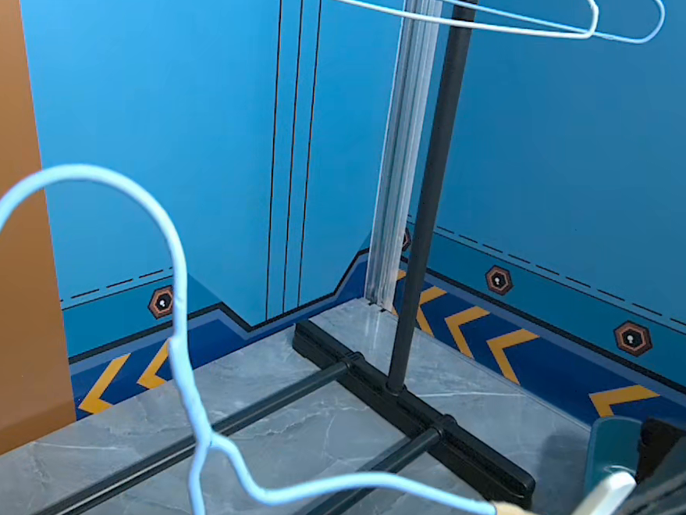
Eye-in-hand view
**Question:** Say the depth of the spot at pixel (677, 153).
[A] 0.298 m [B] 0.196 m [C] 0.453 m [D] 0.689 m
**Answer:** D

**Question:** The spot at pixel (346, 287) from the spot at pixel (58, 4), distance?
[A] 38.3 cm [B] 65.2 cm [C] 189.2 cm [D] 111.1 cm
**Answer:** B

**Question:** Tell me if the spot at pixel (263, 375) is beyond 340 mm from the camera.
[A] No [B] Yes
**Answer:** B

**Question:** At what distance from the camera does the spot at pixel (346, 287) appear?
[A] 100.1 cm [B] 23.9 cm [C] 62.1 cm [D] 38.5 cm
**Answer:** A

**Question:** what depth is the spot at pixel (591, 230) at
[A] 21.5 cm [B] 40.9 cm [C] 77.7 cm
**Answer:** C

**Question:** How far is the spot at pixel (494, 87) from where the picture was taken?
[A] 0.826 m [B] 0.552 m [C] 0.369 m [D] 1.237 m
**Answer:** A

